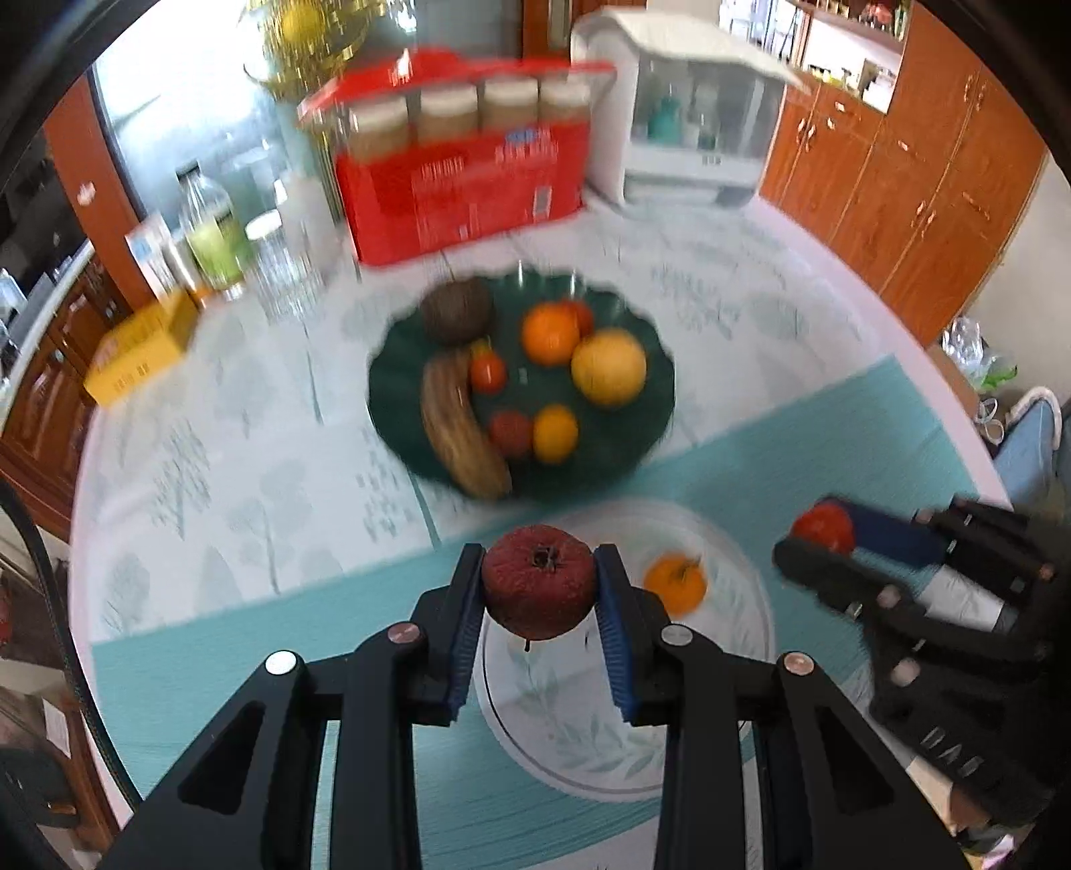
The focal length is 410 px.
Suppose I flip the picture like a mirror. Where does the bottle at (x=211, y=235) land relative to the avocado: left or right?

right

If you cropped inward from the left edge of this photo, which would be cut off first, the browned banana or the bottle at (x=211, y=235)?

the bottle

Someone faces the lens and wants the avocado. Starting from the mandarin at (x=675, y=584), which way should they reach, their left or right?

right

